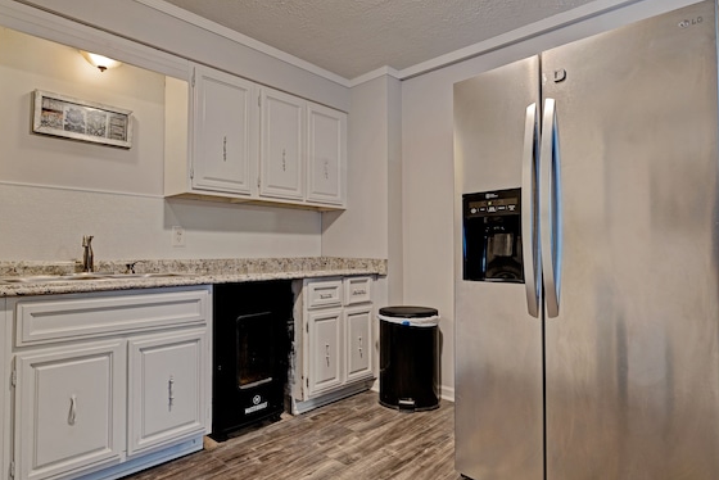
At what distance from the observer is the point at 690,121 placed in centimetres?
141

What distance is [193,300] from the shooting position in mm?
2173

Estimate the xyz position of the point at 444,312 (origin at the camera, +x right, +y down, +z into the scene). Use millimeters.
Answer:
(634, 543, 3245)

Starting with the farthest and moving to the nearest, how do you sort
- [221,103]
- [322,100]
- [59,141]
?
[322,100]
[221,103]
[59,141]

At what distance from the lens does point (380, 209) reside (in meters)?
3.38

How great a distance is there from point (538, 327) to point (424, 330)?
1217 millimetres

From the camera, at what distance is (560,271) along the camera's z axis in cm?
165

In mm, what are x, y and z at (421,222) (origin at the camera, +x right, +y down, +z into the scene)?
(484, -136, 3395)

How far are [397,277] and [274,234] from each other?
3.43ft

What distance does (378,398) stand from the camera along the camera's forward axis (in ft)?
10.2

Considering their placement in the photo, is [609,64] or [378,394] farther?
[378,394]

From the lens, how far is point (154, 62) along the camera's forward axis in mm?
2428

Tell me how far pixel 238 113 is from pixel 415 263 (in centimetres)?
173

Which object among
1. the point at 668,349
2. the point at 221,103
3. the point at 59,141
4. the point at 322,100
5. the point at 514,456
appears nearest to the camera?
the point at 668,349

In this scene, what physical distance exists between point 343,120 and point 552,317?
2.49m

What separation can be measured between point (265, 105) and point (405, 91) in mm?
1187

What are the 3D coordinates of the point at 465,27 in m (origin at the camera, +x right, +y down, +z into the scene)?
(0.68, -1.38, 2.83)

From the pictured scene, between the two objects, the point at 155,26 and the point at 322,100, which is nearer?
the point at 155,26

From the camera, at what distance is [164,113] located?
9.12ft

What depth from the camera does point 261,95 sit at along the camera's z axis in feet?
9.80

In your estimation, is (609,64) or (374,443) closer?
(609,64)

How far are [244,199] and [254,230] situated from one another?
41cm

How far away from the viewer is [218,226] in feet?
10.0
